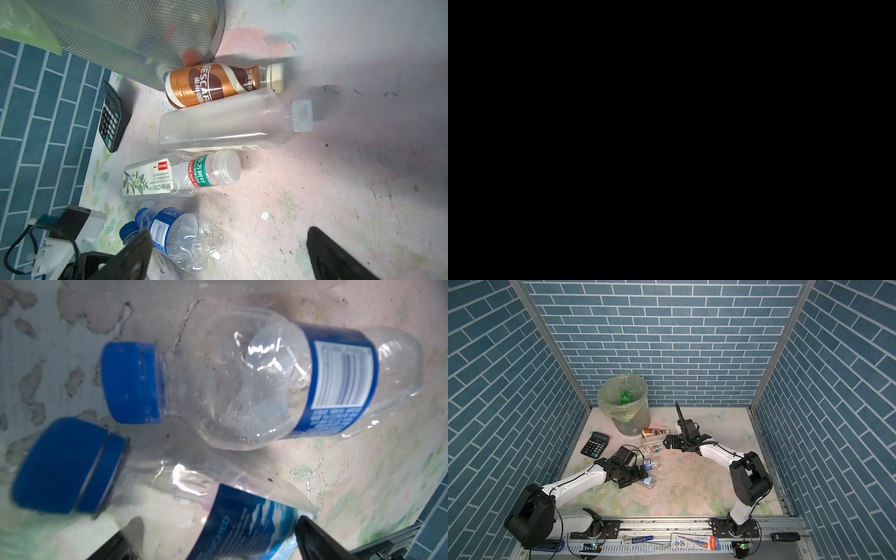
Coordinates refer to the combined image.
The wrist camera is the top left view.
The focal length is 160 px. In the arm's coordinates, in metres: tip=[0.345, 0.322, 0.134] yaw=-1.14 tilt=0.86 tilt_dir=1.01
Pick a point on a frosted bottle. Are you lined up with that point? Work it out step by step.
Frosted bottle: at (222, 126)
Spot straight below the gripper: (278, 210)
Error right in the image ≈ -0.041 m
Error up in the image ≈ 0.089 m
Image right, in the arm's axes = (cos(yaw), sin(yaw)) = (cos(-1.14), sin(-1.14)) = (0.418, -0.909)
Image up, in the arm's axes = (-sin(yaw), cos(yaw)) = (0.909, 0.418)
Move = error right × image right + error up × image up = -0.041 × (0.418, -0.909) + 0.089 × (0.909, 0.418) = (0.064, 0.074) m
Goal = tip + move = (0.345, 0.322) + (0.064, 0.074) = (0.409, 0.396) m
Length of the move = √(0.064² + 0.074²) = 0.098 m
Lined up (within 0.02 m)? 0.098 ≥ 0.02, so no
